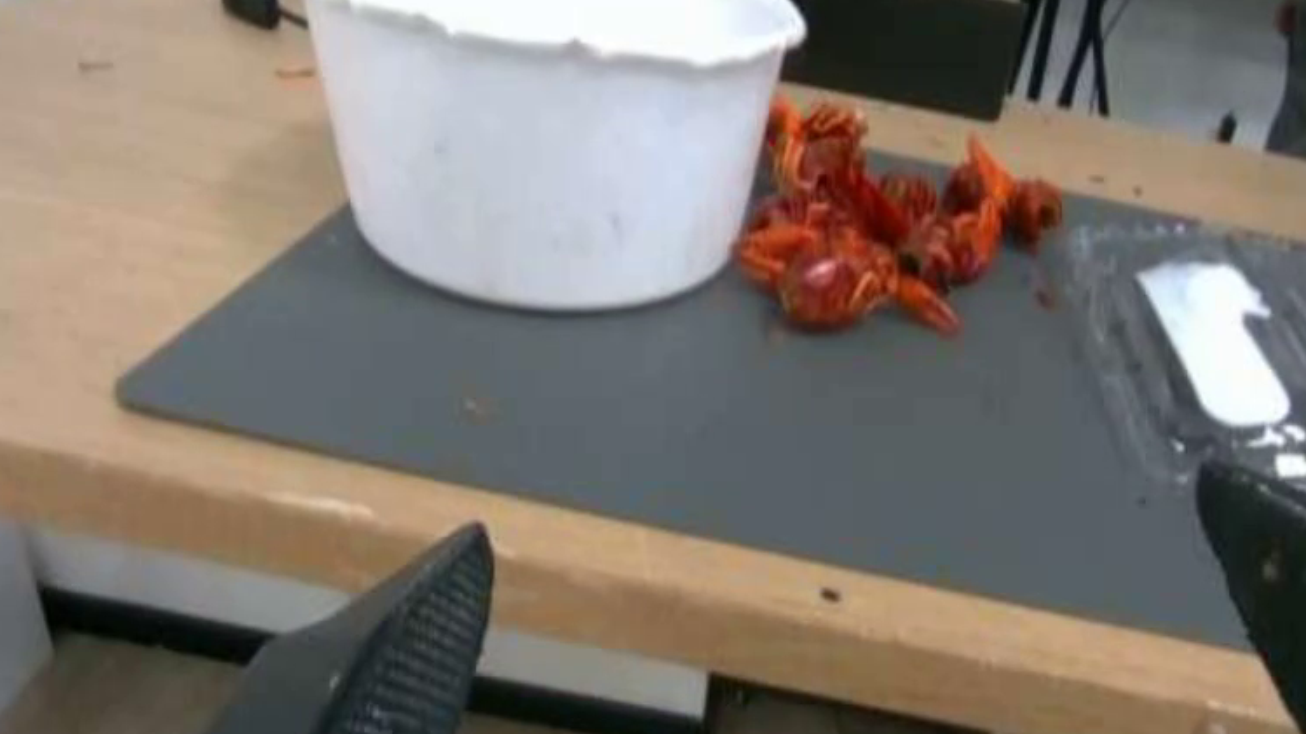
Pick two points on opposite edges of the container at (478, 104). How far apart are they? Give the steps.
Real span ≈ 17.9 cm
Endpoints: (320, 77), (757, 154)
Apparent span = √((757 − 320)² + (154 − 77)²) = 444 px
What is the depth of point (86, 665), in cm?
120.1
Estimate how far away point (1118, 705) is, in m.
0.249
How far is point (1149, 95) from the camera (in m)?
2.927
